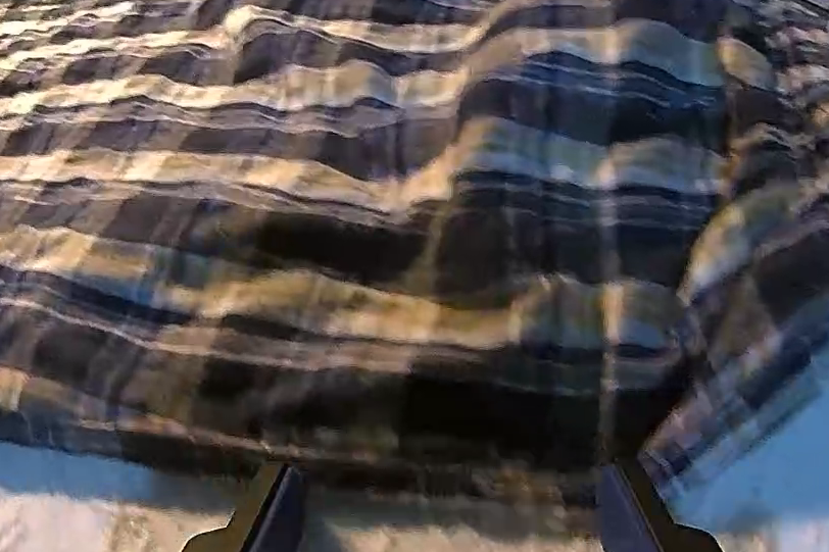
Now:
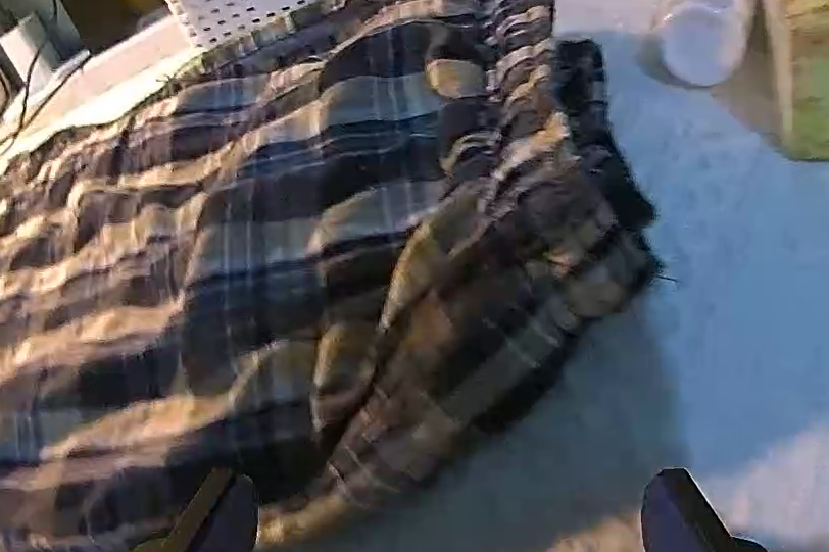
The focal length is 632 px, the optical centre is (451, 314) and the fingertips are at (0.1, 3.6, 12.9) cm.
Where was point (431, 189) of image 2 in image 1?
[715, 161]
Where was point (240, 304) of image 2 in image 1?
[525, 216]
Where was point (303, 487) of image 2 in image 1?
[581, 458]
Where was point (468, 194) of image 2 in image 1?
[780, 191]
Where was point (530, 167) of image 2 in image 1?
out of view
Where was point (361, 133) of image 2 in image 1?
[656, 79]
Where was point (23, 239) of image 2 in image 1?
[158, 47]
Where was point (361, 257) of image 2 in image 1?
[650, 207]
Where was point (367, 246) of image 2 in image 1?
[657, 197]
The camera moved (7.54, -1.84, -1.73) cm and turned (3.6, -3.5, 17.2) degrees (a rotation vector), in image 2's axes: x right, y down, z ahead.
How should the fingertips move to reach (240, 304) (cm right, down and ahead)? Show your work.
In image 1: (525, 216)
Lens distortion: small
Without the rotation = (525, 216) rotated by (-3.6, 3.5, -17.2) degrees = (537, 232)
Disparity in x = 537 - 240 = 297 px
Pixels from centre = 537 - 451 = 86 px
Depth = (focal length * move right - pixels from centre * move ahead) / disparity = (632 * 7.54 - 86 * (-1.73)) / 297 = (4765.28 - (-148.78)) / 297 = 4914.06 / 297 = 16.5 cm
Right of the camera: about -5.8 cm
Down from the camera: about -0.3 cm
Offset = (right, down, depth) - fingertips = (-5.8, -0.3, 16.5) - (0.1, 3.6, 12.9) = (-5.9, -3.9, 3.6) cm
Between the fingers? no
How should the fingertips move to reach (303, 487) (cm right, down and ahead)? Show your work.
In image 1: (581, 458)
Lens distortion: small
Without the rotation = (581, 458) rotated by (-3.6, 3.5, -17.2) degrees = (668, 450)
Disparity in x = 668 - 303 = 365 px
Pixels from centre = 668 - 451 = 217 px
Depth = (focal length * move right - pixels from centre * move ahead) / disparity = (632 * 7.54 - 217 * (-1.73)) / 365 = (4765.28 - (-375.41)) / 365 = 5140.69 / 365 = 14.1 cm
Right of the camera: about -3.5 cm
Down from the camera: about 4.1 cm
Offset = (right, down, depth) - fingertips = (-3.5, 4.1, 14.1) - (0.1, 3.6, 12.9) = (-3.6, 0.5, 1.2) cm
Between the fingers? maybe
